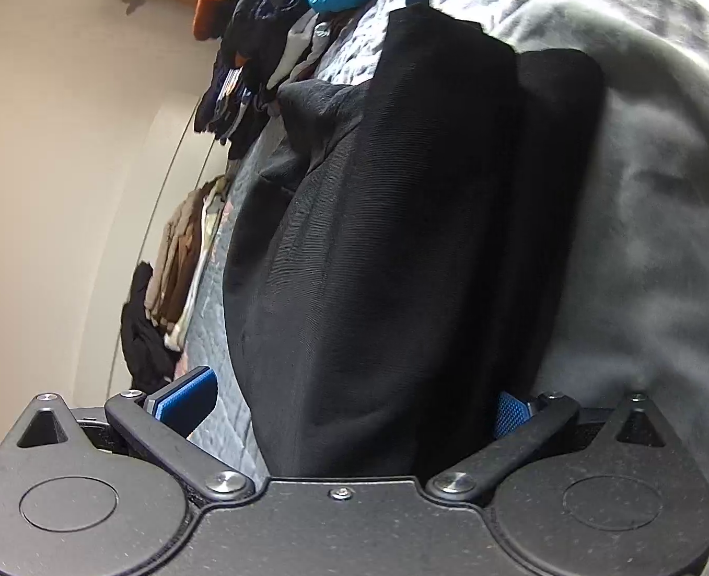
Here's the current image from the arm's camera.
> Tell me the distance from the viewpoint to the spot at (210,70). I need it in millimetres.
1692 mm
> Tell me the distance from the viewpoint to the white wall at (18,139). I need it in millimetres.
1303 mm
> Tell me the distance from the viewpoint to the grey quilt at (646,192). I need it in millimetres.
104 mm
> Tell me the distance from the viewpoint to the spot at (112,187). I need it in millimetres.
1541 mm
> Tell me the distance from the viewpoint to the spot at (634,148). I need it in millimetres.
109 mm
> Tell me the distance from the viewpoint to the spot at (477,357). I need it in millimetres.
124 mm
